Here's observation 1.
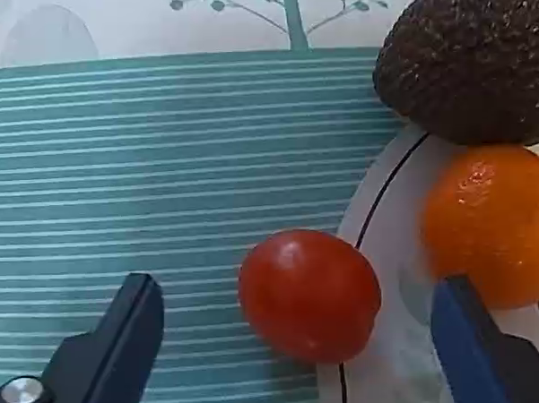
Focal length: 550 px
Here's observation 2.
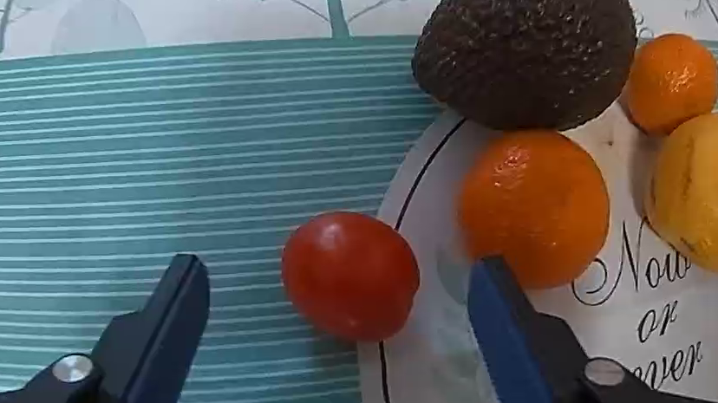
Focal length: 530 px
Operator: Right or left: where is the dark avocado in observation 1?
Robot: right
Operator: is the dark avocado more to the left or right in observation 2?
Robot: right
